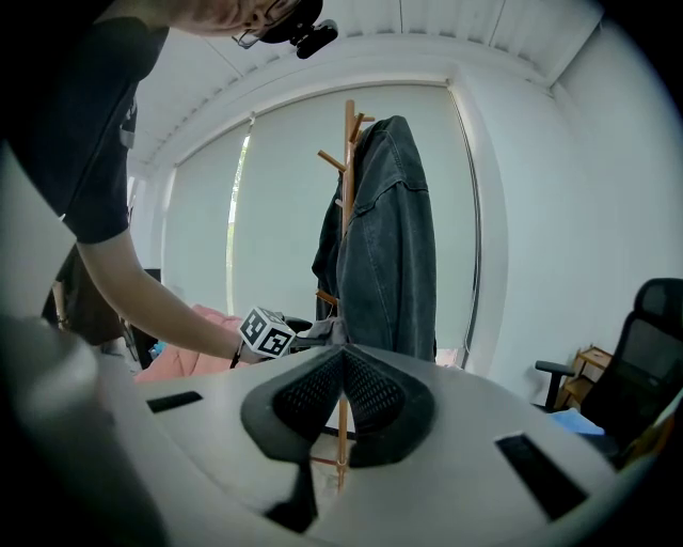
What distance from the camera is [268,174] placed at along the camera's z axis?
1116 mm

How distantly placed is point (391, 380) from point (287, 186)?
127.3cm

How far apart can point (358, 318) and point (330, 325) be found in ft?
0.678

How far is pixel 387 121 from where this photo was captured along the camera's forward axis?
0.267m

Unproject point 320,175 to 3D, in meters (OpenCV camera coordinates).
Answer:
(-0.156, -0.630, 1.003)

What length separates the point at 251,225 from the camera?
1.160 metres

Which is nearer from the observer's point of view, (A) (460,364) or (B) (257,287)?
(A) (460,364)

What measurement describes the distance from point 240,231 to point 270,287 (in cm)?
55.5

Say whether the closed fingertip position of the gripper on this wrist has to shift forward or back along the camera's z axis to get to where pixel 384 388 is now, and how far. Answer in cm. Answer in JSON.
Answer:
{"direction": "back", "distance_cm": 3.7}

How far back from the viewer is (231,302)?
1237mm

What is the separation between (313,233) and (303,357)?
3.259 ft

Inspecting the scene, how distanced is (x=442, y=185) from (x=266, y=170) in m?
1.289

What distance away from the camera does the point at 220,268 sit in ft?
4.137

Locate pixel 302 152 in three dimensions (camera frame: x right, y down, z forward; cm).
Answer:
(-30.7, -87.0, 103.7)

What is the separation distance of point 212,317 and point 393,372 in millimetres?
1178

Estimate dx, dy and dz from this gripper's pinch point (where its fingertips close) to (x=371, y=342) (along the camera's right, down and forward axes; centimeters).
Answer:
(4.6, 4.8, 10.1)

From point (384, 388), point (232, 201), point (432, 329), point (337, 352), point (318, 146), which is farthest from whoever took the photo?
point (232, 201)

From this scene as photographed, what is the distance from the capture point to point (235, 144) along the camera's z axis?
4.042 feet

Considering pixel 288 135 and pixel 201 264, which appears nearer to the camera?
pixel 288 135

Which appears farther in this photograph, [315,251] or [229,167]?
[229,167]

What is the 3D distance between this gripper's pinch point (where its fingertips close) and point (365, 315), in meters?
0.113

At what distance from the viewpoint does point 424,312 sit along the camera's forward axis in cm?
19.3

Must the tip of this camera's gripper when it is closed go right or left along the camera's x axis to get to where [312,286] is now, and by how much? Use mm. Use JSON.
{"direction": "left", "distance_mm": 198}

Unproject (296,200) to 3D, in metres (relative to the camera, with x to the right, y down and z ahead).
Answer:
(-0.331, -0.476, 1.053)

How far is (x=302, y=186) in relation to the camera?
103.9 centimetres

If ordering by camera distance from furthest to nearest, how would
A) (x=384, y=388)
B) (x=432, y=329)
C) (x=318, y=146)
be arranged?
(x=318, y=146) > (x=432, y=329) > (x=384, y=388)

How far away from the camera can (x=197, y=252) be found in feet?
4.431
